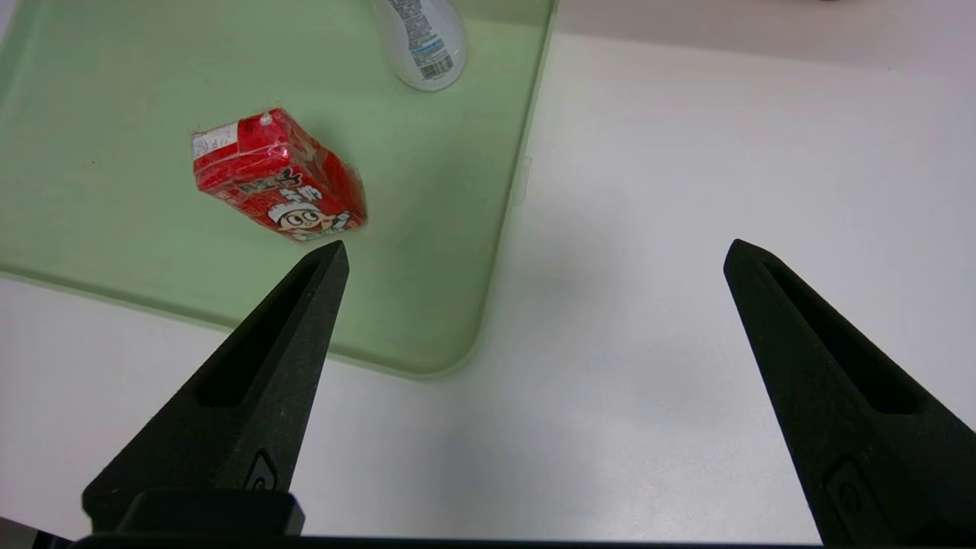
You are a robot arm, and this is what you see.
Which side should I shove the red carton seen at (265, 168) from, right or left, so it slides out of the frame across the closer side edge? Format: JSON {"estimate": "right"}
Suppose the image is mirrored so that its left and right trade places. Is the red carton seen at (265, 168) then on the right or left side? Format: JSON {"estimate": "right"}
